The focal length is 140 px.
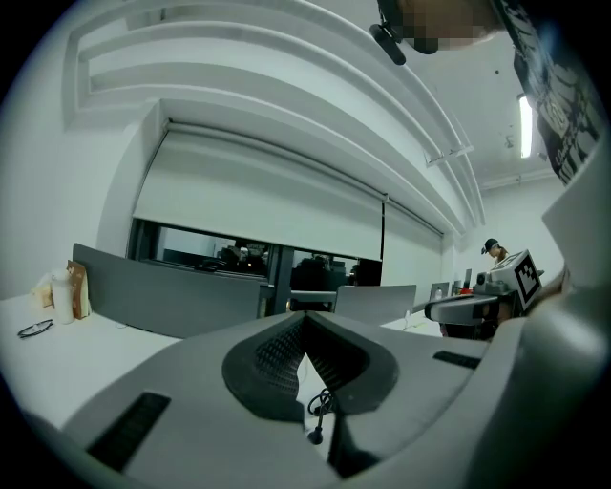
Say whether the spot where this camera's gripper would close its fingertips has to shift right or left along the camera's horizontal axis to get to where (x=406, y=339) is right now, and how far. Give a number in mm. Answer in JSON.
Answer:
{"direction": "right", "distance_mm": 43}

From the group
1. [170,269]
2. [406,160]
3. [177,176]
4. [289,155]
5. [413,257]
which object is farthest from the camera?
[413,257]

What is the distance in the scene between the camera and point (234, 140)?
703 mm

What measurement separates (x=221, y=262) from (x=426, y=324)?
1.363m

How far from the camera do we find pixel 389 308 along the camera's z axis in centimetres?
75.1

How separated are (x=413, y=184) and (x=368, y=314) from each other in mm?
1309

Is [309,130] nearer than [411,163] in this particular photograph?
Yes

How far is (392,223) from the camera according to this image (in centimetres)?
123.1

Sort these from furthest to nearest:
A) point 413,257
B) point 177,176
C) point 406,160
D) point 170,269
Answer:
point 413,257
point 406,160
point 177,176
point 170,269

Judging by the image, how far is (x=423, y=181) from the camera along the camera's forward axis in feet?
3.606

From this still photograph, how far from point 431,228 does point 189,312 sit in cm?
252.6

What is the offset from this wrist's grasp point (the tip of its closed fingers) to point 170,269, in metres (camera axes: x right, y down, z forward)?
(-0.419, 0.033, 0.240)

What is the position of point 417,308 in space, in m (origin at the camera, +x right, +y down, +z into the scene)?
(1.388, 0.812, 1.377)

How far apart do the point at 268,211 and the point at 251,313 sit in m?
0.534

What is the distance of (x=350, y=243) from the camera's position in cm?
100.1

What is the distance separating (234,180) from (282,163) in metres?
0.313

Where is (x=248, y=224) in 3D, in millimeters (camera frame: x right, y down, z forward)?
(-288, -91, 733)

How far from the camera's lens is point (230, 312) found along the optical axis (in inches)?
16.57

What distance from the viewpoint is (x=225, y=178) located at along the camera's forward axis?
0.694 meters

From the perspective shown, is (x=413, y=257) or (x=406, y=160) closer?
(x=406, y=160)

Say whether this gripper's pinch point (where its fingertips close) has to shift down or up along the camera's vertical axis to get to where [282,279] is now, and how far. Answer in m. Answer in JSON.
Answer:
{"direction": "down", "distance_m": 0.165}

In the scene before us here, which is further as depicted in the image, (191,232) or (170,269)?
(191,232)

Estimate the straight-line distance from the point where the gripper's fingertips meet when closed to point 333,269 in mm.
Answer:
915

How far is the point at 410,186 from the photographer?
108.2 centimetres

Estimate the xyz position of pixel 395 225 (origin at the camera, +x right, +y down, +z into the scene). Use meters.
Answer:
(0.897, -0.157, 1.248)

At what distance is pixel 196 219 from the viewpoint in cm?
62.6

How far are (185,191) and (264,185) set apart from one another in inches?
17.09
